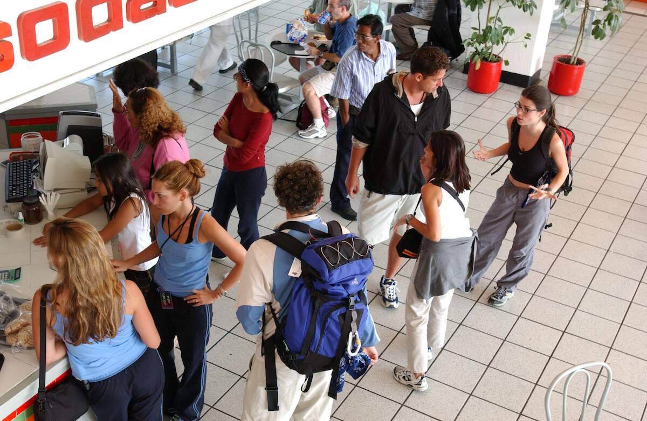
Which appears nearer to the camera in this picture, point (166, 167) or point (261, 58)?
point (166, 167)

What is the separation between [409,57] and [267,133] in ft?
15.7

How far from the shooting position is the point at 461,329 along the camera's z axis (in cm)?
428

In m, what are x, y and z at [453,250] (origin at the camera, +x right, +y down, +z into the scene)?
(0.69, 0.21, 3.41)

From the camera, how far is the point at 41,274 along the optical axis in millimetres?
3162

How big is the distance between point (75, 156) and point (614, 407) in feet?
11.5

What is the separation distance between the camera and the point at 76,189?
12.4 feet

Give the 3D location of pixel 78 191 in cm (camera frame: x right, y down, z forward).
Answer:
(-145, -11, 377)

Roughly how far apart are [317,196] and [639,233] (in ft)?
12.5

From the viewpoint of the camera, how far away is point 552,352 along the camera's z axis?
4.13m

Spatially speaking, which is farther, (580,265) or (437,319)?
(580,265)

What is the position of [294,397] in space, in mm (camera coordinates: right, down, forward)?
(-130, 832, 2836)

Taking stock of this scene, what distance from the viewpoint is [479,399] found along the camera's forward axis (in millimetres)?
3760

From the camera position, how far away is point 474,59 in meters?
7.45

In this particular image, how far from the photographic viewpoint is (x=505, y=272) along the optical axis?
15.9 ft

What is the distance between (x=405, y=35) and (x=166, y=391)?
6289 mm

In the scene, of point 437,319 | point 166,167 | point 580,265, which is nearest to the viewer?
point 166,167

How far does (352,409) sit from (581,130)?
15.8 feet

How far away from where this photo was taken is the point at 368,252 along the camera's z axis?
2604 mm

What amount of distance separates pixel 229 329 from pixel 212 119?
128 inches

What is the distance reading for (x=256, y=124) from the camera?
4055mm

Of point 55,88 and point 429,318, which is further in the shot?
point 429,318

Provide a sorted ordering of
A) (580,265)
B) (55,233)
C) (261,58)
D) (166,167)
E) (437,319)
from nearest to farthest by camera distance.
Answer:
1. (55,233)
2. (166,167)
3. (437,319)
4. (580,265)
5. (261,58)
